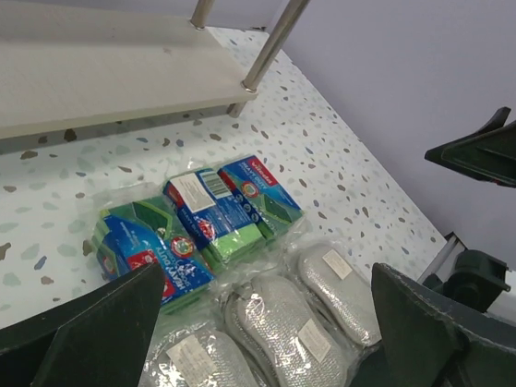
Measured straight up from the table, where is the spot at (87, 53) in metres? 0.065 metres
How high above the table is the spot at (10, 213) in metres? 0.000 metres
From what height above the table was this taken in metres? 0.385 metres
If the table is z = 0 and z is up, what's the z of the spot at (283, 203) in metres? 0.065 metres
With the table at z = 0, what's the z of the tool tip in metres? 0.271 metres
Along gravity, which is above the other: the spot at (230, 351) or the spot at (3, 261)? The spot at (230, 351)
